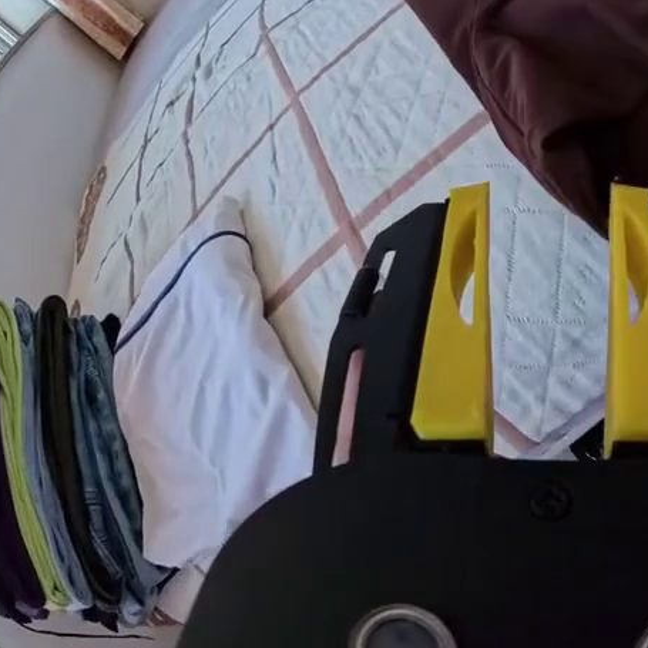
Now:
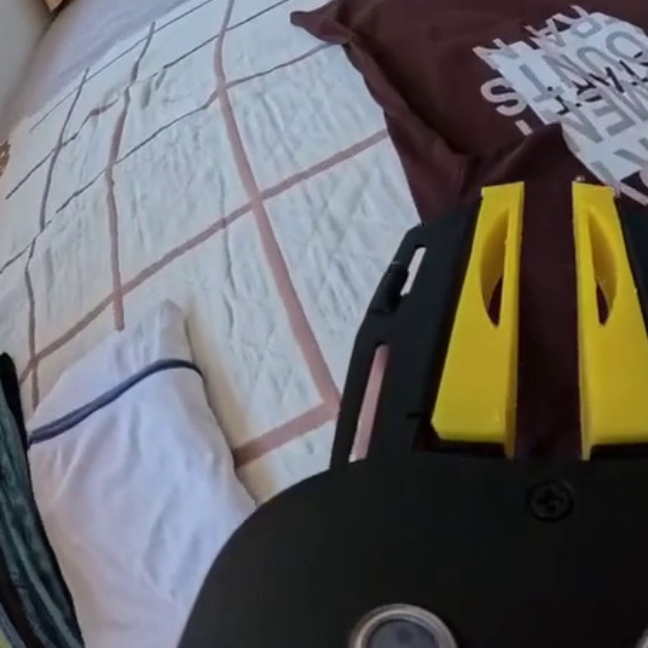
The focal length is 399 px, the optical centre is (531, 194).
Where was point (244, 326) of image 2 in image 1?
[283, 194]
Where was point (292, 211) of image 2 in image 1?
[320, 93]
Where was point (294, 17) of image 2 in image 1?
out of view
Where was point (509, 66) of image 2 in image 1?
out of view
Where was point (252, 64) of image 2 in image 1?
[287, 10]
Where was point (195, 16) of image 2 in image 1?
[241, 1]
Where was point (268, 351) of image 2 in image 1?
[299, 205]
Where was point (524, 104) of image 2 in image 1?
out of view
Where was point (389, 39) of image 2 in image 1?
out of view
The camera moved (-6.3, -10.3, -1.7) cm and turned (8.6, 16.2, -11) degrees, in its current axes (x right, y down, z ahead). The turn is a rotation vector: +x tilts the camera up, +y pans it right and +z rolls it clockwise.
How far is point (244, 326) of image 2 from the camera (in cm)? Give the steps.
Same point in image 1: (283, 194)
Lens distortion: too large to triangulate
Estimated depth ≈ 23.5 cm
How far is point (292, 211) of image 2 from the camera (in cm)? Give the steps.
Same point in image 1: (320, 93)
Lens distortion: too large to triangulate
Estimated depth ≈ 29.2 cm
